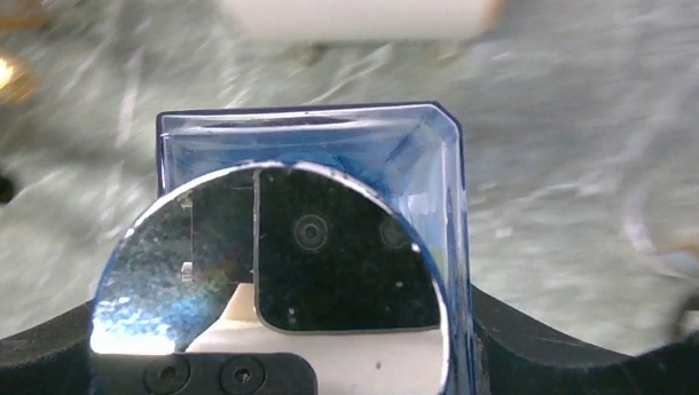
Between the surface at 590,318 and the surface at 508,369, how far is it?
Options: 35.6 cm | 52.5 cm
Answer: 35.6 cm
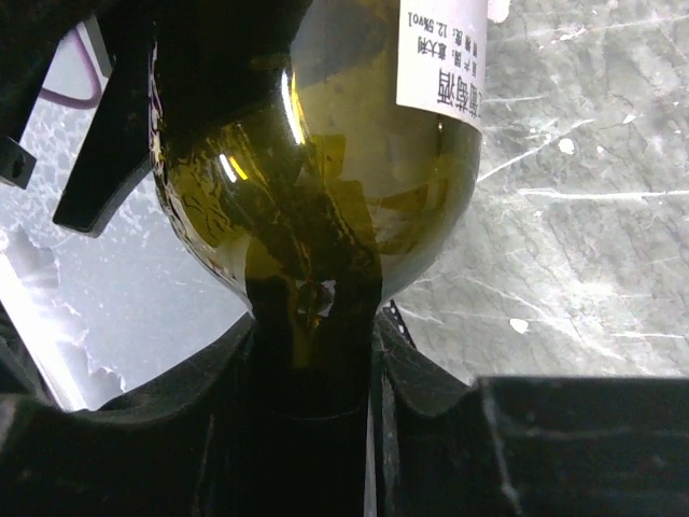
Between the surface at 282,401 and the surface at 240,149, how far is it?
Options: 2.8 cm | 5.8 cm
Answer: 5.8 cm
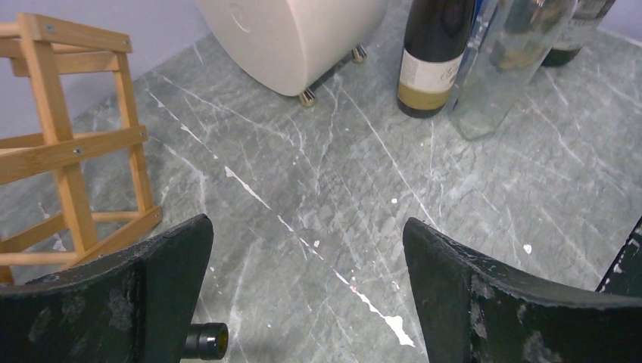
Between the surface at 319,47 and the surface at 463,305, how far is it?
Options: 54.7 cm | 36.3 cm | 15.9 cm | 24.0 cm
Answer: 36.3 cm
